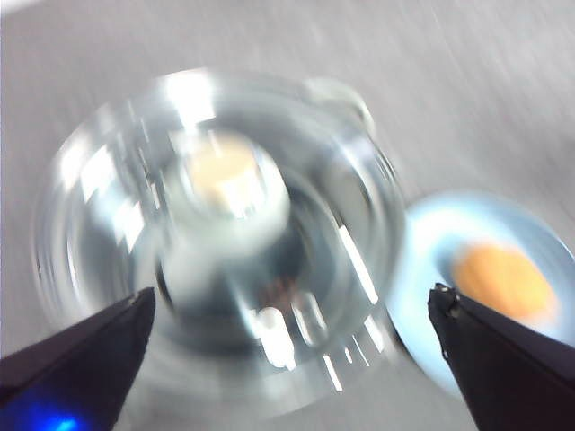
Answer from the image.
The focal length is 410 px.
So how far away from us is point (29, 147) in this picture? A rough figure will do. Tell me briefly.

Judging by eye, point (29, 147) is 17 inches from the camera.

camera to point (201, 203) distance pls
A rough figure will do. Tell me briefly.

The depth at point (201, 203) is 9 inches.

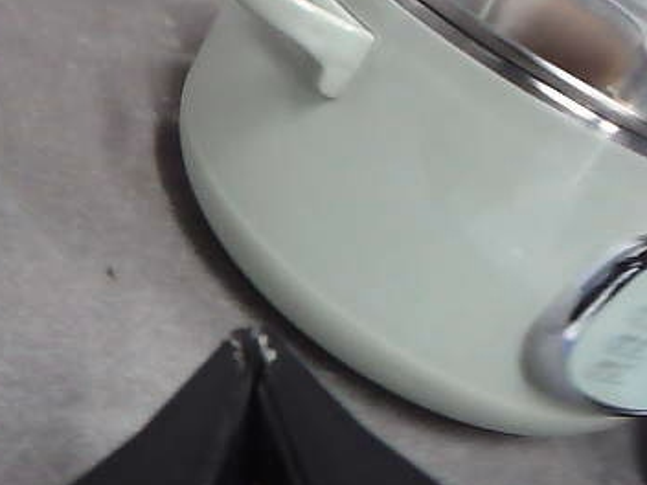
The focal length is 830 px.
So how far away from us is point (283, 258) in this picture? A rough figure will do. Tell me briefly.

Judging by eye, point (283, 258) is 12 inches from the camera.

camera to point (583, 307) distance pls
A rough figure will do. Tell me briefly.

The depth at point (583, 307) is 10 inches.

